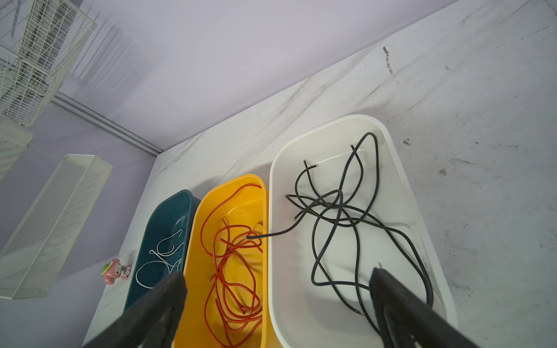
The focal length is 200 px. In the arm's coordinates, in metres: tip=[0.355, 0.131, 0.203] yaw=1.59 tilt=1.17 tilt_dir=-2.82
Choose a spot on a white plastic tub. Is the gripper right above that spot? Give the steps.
White plastic tub: at (312, 319)
Spot straight below the gripper: (366, 297)
Offset right in the picture: about -0.066 m
Offset up in the picture: about -0.019 m
Picture right, in the arm's axes = (cos(yaw), sin(yaw)) = (cos(1.59), sin(1.59)) = (-0.019, 1.000)
Picture up, in the arm's axes = (-sin(yaw), cos(yaw)) = (-1.000, -0.019)
Move = offset right * picture right + offset up * picture up = -0.066 * (-0.019, 1.000) + (-0.019) * (-1.000, -0.019) = (0.020, -0.066) m
Goal = tip + move = (0.355, 0.131) + (0.020, -0.066) = (0.375, 0.065) m
Distance to move = sqrt(0.020^2 + (-0.066)^2) = 0.069 m
Lined up (within 0.02 m)? 0.069 >= 0.02, so no
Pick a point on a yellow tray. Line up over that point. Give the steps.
Yellow tray: at (246, 209)
Spot straight below the gripper: (366, 297)
Offset right in the picture: about -0.183 m
Offset up in the picture: about 0.143 m
Picture right, in the arm's axes = (cos(yaw), sin(yaw)) = (cos(1.59), sin(1.59)) = (-0.019, 1.000)
Picture up, in the arm's axes = (-sin(yaw), cos(yaw)) = (-1.000, -0.019)
Move = offset right * picture right + offset up * picture up = -0.183 * (-0.019, 1.000) + 0.143 * (-1.000, -0.019) = (-0.140, -0.186) m
Goal = tip + move = (0.355, 0.131) + (-0.140, -0.186) = (0.215, -0.055) m
Distance to move = sqrt((-0.140)^2 + (-0.186)^2) = 0.233 m
Lined up already (within 0.02 m)? 0.233 >= 0.02, so no
